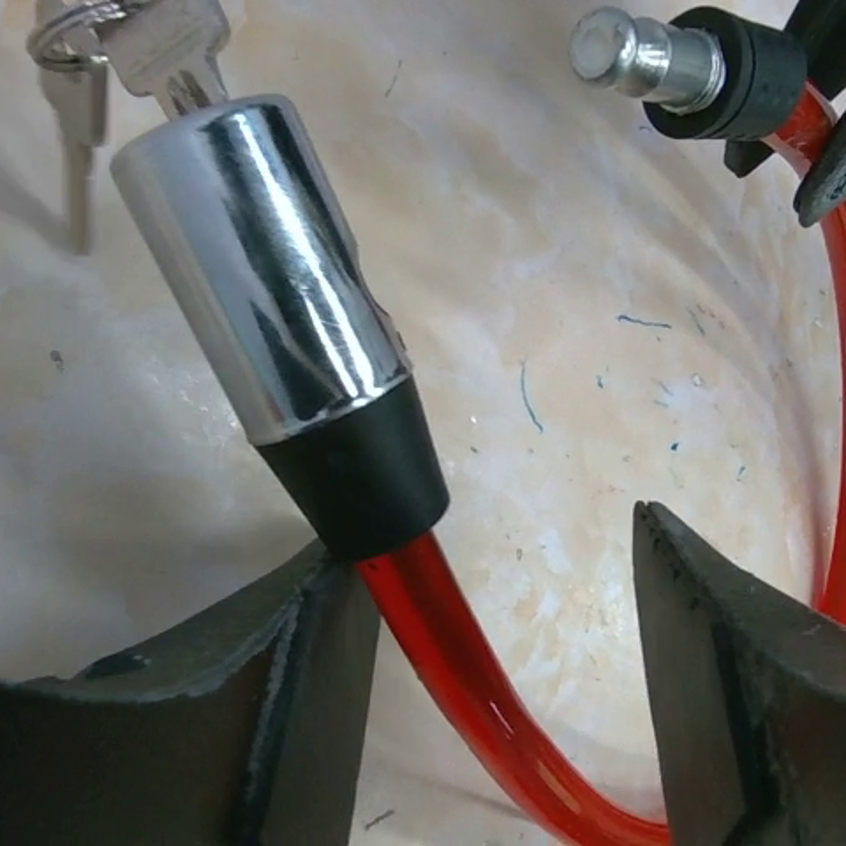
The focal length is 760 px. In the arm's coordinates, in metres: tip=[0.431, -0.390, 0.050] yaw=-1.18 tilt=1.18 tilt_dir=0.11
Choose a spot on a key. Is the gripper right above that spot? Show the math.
Key: pixel (163, 44)
Spot straight below the gripper: (428, 533)
Gap right in the image: about -0.076 m
Gap up in the image: about 0.047 m
Image right, in the arm's axes = (cos(yaw), sin(yaw)) = (cos(-1.18), sin(-1.18)) = (0.381, -0.925)
Image up, in the arm's axes = (-sin(yaw), cos(yaw)) = (0.925, 0.381)
Move = gap right * image right + gap up * image up = -0.076 * (0.381, -0.925) + 0.047 * (0.925, 0.381) = (0.015, 0.088) m
New position = tip + move = (0.431, -0.390) + (0.015, 0.088) = (0.446, -0.302) m
Distance to move = sqrt(0.015^2 + 0.088^2) = 0.089 m
Lined up (within 0.02 m)? 0.089 >= 0.02, so no
